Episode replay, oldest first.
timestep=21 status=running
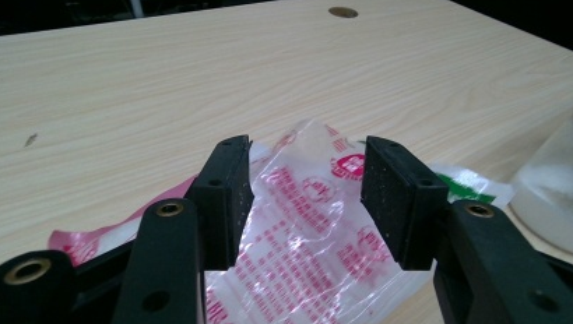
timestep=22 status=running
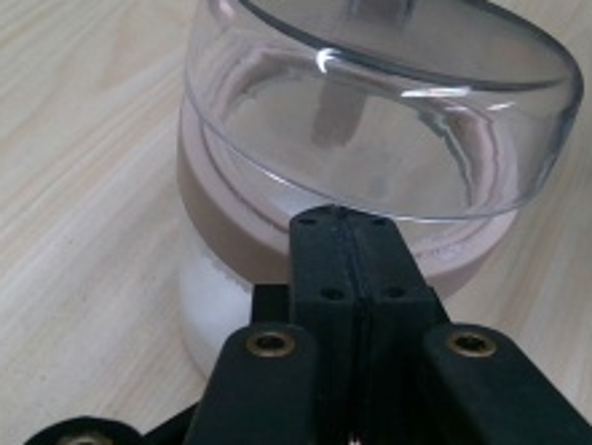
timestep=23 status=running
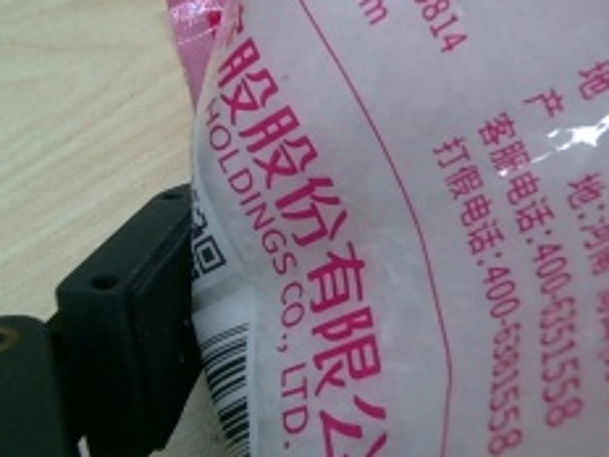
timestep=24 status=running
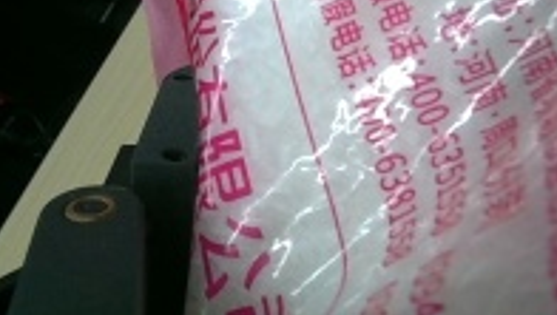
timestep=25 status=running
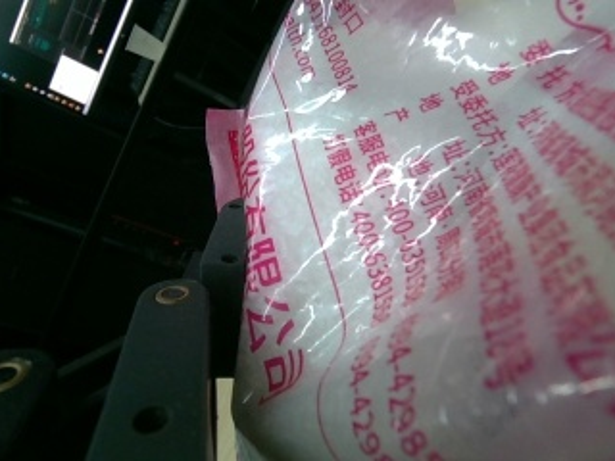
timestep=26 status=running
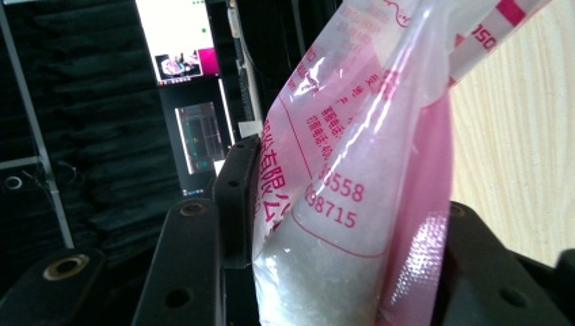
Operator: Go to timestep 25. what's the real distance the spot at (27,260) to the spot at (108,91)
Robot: 74.2 cm
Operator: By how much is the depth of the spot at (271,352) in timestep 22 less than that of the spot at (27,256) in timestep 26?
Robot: 223.1 cm
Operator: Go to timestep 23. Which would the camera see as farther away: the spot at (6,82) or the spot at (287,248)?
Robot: The spot at (6,82)
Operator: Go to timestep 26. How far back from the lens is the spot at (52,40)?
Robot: 211.5 cm
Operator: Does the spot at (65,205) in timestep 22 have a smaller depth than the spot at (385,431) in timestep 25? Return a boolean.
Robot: False
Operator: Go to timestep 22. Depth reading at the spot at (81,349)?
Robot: 18.7 cm
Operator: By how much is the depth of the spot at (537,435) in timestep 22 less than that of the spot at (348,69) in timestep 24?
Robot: 2.2 cm
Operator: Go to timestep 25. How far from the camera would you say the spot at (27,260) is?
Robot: 156.7 cm
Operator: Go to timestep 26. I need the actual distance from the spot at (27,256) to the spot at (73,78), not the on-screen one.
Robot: 144.5 cm
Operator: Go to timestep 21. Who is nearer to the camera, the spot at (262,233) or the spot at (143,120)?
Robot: The spot at (262,233)
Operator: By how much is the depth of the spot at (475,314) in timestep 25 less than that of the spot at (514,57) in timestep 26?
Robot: 18.0 cm
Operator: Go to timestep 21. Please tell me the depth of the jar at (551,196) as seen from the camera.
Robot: 20.5 cm
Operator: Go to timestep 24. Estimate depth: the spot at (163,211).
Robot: 8.5 cm
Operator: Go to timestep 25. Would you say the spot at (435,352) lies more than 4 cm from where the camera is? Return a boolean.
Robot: True
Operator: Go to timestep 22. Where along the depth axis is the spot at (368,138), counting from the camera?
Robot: 10.7 cm
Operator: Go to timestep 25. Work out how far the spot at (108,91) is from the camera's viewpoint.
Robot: 167.5 cm
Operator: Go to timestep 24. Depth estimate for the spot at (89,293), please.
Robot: 6.1 cm
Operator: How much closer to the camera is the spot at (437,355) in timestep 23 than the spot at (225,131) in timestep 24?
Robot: 2.2 cm
